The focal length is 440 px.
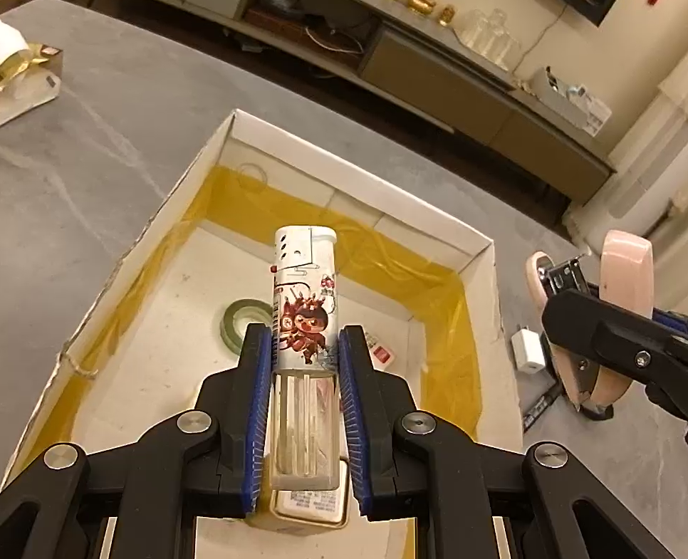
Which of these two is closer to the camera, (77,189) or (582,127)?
(77,189)

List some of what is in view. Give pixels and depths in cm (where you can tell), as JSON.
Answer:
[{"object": "white cartoon-printed lighter", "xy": [303, 308], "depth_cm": 12.7}, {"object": "green tape roll", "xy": [238, 317]}, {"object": "open white cardboard box", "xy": [361, 179], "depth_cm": 30.4}]

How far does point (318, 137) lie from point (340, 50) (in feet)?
3.651

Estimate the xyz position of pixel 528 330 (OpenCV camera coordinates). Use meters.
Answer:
(0.227, 0.067, 0.505)

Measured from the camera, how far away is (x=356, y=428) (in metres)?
0.087

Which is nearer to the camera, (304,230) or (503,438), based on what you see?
(304,230)

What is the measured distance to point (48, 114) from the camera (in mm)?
349

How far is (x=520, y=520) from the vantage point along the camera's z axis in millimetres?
70

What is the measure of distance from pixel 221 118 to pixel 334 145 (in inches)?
5.90

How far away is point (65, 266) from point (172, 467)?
0.278m

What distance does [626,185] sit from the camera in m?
1.640

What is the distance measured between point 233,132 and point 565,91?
1.912m

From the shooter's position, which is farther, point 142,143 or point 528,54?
point 528,54

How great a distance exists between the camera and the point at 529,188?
1942 mm

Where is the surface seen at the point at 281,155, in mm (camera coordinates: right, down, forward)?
(-43, -86, 297)

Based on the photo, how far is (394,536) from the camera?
27.7cm

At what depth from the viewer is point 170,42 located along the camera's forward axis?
0.535m

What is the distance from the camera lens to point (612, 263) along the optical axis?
0.124 m
